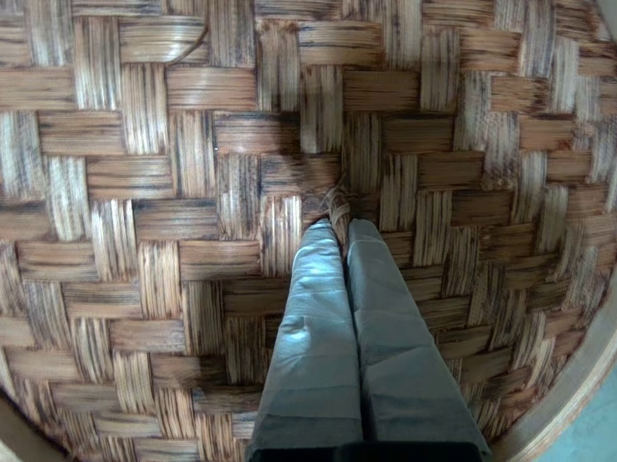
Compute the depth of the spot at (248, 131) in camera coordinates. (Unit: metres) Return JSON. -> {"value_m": 0.156}
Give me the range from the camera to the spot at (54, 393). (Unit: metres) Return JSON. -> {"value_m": 0.168}
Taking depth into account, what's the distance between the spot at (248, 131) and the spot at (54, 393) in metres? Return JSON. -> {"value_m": 0.133}
